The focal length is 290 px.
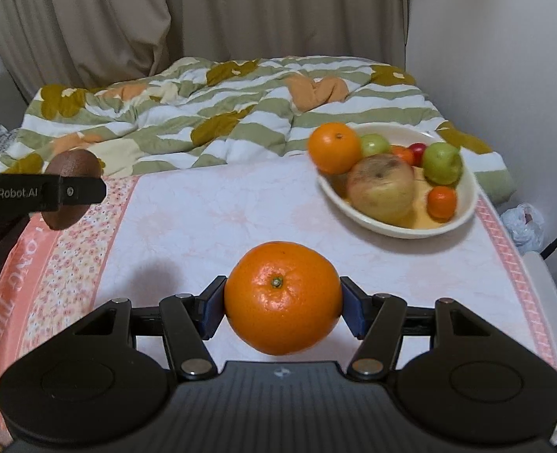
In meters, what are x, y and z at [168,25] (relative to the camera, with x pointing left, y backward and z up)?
(0.485, -0.983, 0.868)

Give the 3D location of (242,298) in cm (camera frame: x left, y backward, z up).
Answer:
(1.4, -11.1, -2.8)

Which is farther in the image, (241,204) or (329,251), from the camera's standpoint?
(241,204)

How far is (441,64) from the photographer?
0.891 m

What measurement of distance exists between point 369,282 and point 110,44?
1.471 m

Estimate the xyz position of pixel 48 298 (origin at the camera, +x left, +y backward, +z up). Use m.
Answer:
(0.283, -0.269, -0.092)

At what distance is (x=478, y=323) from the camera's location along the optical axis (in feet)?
0.225

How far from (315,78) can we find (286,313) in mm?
1094

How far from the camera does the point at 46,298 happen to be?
0.268 meters

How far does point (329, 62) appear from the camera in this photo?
3.592ft

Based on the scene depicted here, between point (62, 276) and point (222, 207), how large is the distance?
229 mm

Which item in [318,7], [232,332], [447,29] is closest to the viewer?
[232,332]

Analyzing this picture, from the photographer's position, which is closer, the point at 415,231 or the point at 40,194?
the point at 40,194

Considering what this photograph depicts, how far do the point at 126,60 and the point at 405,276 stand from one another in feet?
4.843

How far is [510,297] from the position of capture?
224 mm

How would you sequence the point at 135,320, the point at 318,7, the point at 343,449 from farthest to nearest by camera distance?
1. the point at 318,7
2. the point at 135,320
3. the point at 343,449

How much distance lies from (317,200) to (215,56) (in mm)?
1280

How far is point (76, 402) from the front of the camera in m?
0.039

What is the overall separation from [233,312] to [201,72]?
1.197m

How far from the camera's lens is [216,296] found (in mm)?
113

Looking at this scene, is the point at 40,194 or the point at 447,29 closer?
the point at 40,194

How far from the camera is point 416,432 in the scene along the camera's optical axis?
1.45 inches

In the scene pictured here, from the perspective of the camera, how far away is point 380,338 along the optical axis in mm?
70
